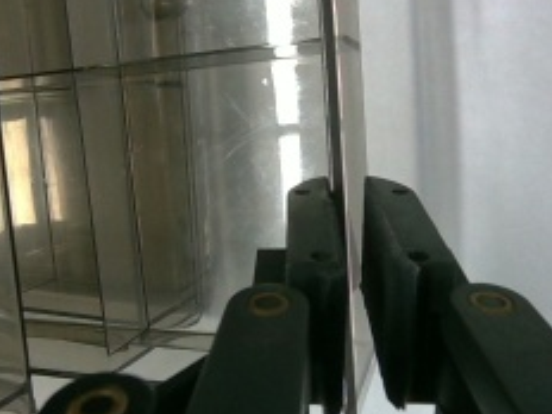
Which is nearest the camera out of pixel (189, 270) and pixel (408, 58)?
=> pixel (408, 58)
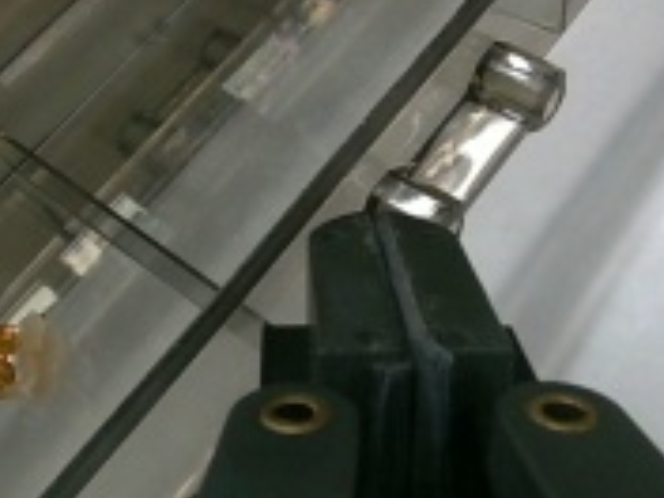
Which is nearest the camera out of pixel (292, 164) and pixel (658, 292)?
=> pixel (658, 292)
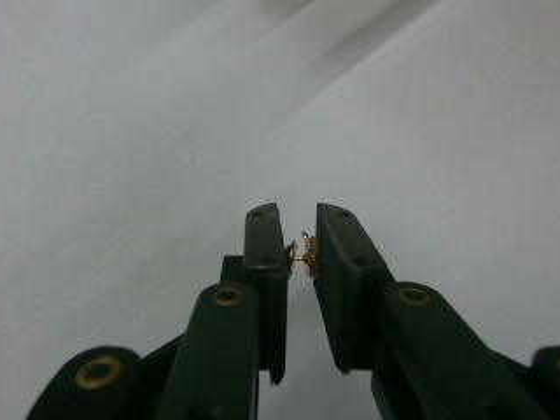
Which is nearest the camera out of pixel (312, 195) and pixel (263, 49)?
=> pixel (312, 195)
